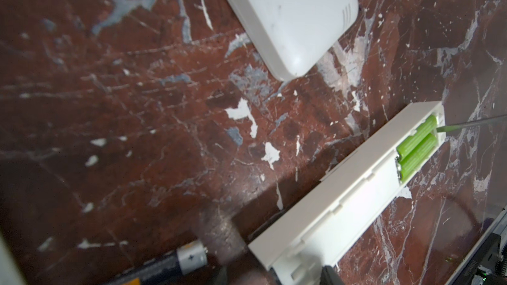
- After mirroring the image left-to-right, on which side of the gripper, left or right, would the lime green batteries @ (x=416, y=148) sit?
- left
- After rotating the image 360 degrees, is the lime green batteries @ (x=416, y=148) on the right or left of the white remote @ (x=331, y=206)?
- right
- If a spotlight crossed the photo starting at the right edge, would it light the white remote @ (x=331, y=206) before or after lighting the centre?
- before
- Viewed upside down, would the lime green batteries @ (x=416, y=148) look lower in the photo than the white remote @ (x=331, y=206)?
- yes
